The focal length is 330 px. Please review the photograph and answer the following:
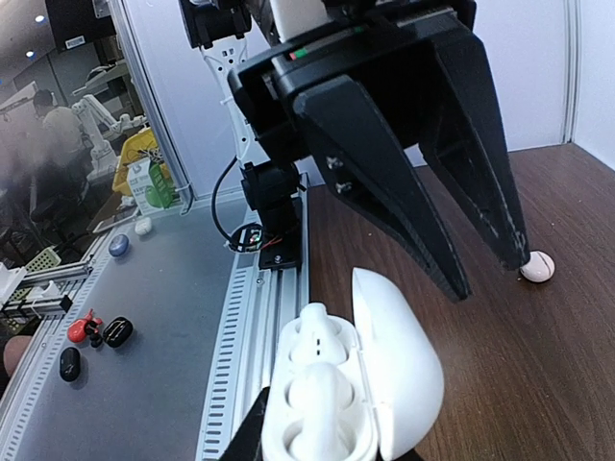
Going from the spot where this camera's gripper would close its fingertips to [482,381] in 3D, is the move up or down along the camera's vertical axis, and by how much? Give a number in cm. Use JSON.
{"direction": "down", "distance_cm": 10.7}

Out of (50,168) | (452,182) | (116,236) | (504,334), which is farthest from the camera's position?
(50,168)

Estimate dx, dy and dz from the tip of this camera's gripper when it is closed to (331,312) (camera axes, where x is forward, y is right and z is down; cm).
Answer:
(32.4, 2.3, 5.5)

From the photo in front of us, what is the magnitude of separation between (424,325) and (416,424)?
0.340 m

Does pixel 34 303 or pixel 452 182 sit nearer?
pixel 452 182

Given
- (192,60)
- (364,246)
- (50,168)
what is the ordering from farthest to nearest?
(50,168)
(192,60)
(364,246)

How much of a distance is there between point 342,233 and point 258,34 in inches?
16.11

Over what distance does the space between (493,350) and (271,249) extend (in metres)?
0.364

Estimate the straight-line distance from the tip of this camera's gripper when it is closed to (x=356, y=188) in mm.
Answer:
82

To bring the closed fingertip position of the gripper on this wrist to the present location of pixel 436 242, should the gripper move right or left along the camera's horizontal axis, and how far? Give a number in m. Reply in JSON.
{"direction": "right", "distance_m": 0.034}

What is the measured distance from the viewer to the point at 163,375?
14.76 inches

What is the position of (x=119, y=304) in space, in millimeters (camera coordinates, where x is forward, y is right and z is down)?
(510, -349, 139)

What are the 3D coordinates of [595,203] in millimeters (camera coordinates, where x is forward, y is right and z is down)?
(445, 526, -47)

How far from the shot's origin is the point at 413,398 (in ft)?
0.187

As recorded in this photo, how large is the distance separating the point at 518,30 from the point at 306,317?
2.653ft

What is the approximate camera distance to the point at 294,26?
0.108 meters

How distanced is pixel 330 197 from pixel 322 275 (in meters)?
0.218

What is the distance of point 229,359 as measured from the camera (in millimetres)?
380

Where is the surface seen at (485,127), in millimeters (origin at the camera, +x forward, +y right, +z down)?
(87, 53, -31)

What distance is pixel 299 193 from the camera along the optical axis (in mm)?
685

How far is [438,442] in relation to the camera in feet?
0.815

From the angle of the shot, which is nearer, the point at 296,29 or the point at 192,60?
the point at 296,29

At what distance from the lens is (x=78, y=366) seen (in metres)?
0.390

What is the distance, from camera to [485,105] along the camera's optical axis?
8.7cm

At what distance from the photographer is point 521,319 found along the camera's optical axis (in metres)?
0.329

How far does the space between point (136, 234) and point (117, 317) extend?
30.0cm

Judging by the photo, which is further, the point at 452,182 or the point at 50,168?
the point at 50,168
